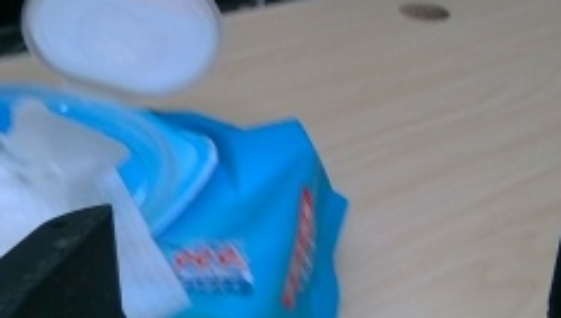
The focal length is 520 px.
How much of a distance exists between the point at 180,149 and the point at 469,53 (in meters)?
0.312

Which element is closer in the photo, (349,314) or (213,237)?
(213,237)

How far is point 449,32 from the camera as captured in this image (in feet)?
1.551

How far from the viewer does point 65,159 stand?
0.553ft

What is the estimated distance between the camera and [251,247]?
0.161 meters

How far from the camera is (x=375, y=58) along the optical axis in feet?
1.392

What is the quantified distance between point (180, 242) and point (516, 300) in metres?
0.156

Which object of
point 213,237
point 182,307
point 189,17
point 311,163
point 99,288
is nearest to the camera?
point 99,288

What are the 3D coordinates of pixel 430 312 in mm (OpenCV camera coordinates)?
(65, 66, 220)

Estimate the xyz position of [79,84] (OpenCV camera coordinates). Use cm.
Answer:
(-8.7, -3.2, 23.0)

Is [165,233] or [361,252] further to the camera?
[361,252]

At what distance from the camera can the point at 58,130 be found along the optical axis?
171mm

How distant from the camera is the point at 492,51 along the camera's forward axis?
1.442 ft

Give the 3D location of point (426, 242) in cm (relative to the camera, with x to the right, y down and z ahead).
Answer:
(7.3, 4.2, 25.5)

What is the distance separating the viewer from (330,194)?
0.237 m

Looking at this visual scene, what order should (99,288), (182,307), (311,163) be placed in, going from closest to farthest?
1. (99,288)
2. (182,307)
3. (311,163)

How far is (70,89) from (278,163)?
0.321 feet

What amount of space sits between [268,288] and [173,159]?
0.076 m

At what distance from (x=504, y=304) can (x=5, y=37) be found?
2.287 m

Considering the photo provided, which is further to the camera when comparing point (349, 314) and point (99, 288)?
point (349, 314)

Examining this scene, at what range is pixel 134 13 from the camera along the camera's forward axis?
23.8cm

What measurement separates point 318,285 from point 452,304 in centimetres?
7.0

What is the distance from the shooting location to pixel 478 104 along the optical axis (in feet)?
1.205
